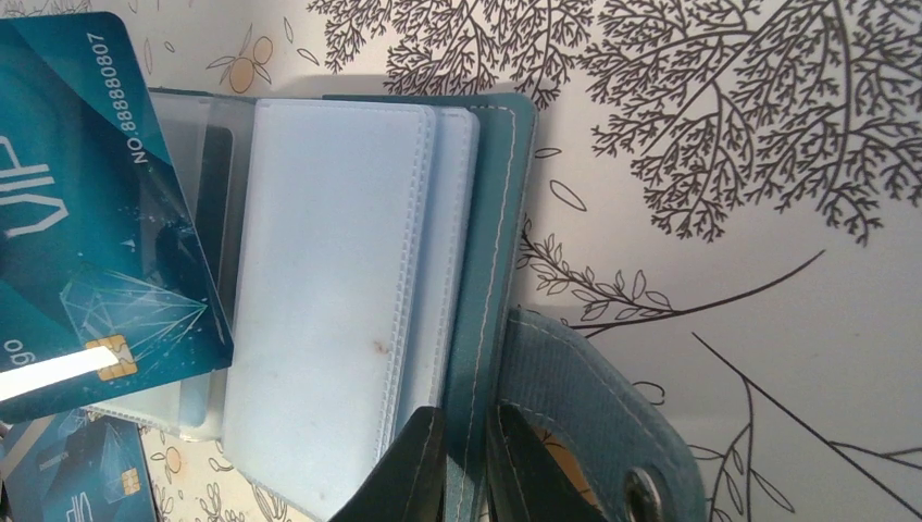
Suppose you stand behind the camera facing the same way. Which shoulder, right or left, is the blue credit card near (87, 196) closer to?
(A) left (B) right
A
If you widened the canvas to add room next to the blue credit card near (87, 196) on the side away from the snap strap near (588, 404), which edge would you extend, left or right?
(A) left (B) right
A
